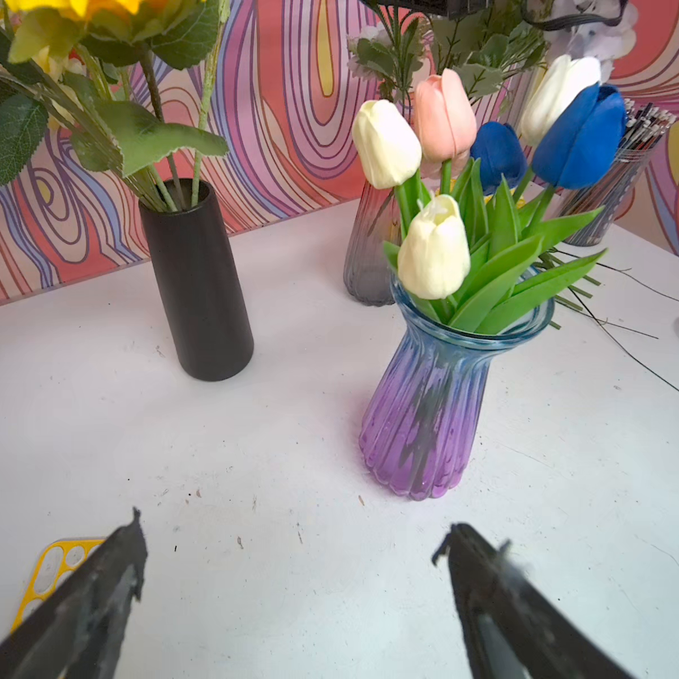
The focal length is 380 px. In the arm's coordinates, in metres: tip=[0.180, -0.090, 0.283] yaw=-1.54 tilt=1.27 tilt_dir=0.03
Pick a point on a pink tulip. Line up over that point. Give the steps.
Pink tulip: pixel (445, 116)
Where the gripper would land: below the image
Gap right in the image: about 0.087 m
Gap up in the image: about 0.197 m
Image right, in the arm's axes = (cos(yaw), sin(yaw)) = (cos(-1.54), sin(-1.54)) = (0.031, -1.000)
Image up, in the arm's axes = (-sin(yaw), cos(yaw)) = (1.000, 0.031)
Move = gap right * image right + gap up * image up = 0.087 * (0.031, -1.000) + 0.197 * (1.000, 0.031) = (0.200, -0.081) m
Goal = tip + move = (0.180, -0.090) + (0.200, -0.081) = (0.380, -0.171) m
Distance to move = sqrt(0.200^2 + (-0.081)^2) = 0.216 m
Lined up to begin with (within 0.02 m)? 0.216 >= 0.02, so no
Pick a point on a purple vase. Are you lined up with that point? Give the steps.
Purple vase: pixel (422, 413)
Where the gripper would land: below the image
Gap right in the image: about 0.102 m
Gap up in the image: about 0.139 m
Image right, in the arm's axes = (cos(yaw), sin(yaw)) = (cos(-1.54), sin(-1.54)) = (0.031, -1.000)
Image up, in the arm's axes = (-sin(yaw), cos(yaw)) = (1.000, 0.031)
Move = gap right * image right + gap up * image up = 0.102 * (0.031, -1.000) + 0.139 * (1.000, 0.031) = (0.142, -0.098) m
Goal = tip + move = (0.180, -0.090) + (0.142, -0.098) = (0.322, -0.188) m
Distance to move = sqrt(0.142^2 + (-0.098)^2) = 0.173 m
Lined up (within 0.02 m)? 0.173 >= 0.02, so no
